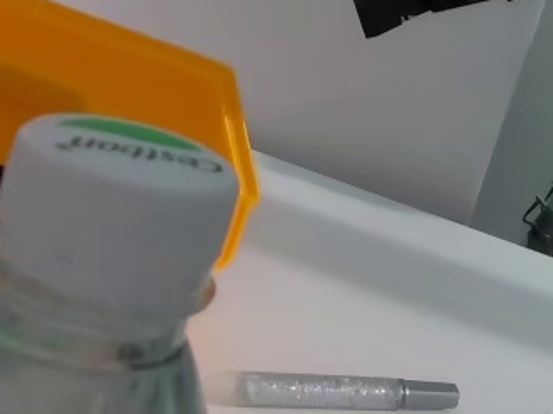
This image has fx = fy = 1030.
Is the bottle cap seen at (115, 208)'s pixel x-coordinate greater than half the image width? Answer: no
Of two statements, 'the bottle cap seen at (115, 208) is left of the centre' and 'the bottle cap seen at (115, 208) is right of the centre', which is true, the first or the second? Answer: the first
